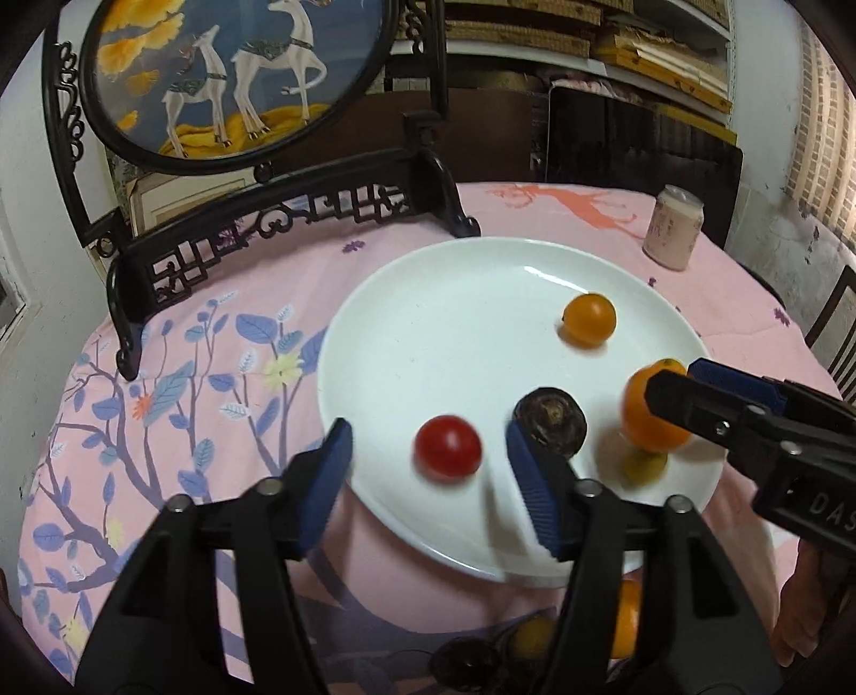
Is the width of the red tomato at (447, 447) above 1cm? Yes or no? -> Yes
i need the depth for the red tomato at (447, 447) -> 14cm
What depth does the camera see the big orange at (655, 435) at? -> 12cm
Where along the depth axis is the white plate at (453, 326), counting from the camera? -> 23cm
